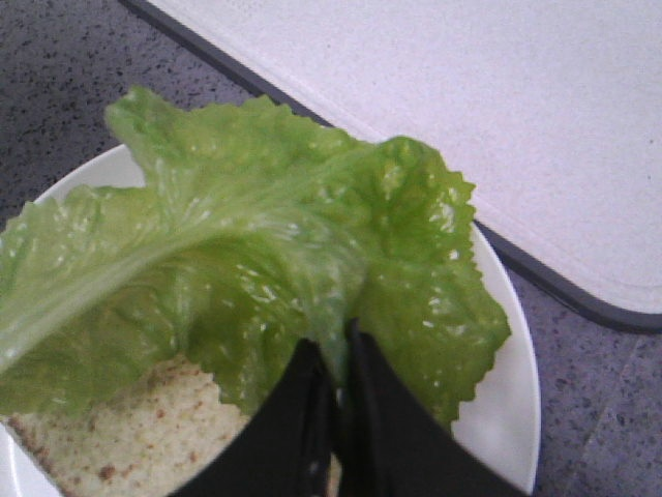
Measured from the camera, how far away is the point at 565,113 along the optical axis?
22.9 cm

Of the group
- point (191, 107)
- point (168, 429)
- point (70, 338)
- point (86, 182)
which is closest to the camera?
point (70, 338)

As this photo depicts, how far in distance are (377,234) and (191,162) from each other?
5.5 centimetres

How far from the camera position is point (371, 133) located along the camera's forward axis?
0.718 ft

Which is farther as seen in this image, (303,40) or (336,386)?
(303,40)

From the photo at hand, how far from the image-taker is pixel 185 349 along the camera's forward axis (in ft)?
0.44

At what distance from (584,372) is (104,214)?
0.17 meters

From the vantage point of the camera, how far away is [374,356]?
0.10 meters

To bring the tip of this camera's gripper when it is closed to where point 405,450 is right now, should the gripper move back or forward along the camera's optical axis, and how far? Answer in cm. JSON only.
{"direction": "back", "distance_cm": 4.6}

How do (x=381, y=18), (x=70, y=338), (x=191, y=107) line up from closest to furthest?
(x=70, y=338) → (x=191, y=107) → (x=381, y=18)

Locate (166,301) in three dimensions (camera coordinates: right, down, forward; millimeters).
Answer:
(-41, 17, 131)

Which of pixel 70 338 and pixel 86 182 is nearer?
pixel 70 338

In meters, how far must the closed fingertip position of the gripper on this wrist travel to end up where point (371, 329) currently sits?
0.02

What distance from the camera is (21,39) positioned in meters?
0.24

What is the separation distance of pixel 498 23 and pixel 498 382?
0.17m

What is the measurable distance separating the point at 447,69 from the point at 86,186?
168mm

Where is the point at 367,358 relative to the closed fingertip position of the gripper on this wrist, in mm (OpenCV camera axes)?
(5, -8, -17)

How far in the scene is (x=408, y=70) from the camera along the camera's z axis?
235mm

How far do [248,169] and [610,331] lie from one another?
0.15 m

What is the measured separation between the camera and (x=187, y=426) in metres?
0.15

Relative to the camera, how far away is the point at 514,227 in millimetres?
203

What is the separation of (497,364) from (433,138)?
0.327 ft

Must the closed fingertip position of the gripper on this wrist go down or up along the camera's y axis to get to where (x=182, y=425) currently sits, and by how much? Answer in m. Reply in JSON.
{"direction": "down", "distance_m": 0.023}

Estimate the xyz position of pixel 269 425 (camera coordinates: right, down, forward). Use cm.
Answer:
(-0.9, 2.9, 7.9)

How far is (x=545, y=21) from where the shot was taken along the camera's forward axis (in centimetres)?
25.2

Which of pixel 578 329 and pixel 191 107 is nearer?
pixel 578 329

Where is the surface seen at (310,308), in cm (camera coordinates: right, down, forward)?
(-0.4, 1.7, 12.1)
